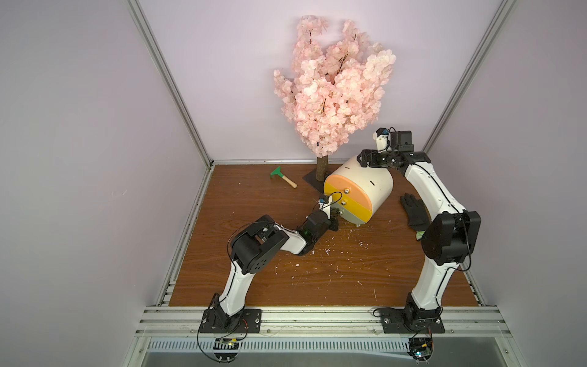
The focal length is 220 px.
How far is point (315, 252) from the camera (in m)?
0.901
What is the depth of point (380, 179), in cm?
84.0
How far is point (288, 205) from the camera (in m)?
1.052
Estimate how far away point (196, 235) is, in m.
0.983
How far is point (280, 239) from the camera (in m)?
0.549
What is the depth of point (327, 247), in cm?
91.6
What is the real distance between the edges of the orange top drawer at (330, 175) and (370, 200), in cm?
19.3
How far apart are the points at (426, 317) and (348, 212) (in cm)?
42.0
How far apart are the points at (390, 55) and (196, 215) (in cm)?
100.1
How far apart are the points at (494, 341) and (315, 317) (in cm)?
57.7
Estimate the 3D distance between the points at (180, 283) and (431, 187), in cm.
92.0
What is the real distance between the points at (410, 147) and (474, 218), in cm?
28.0
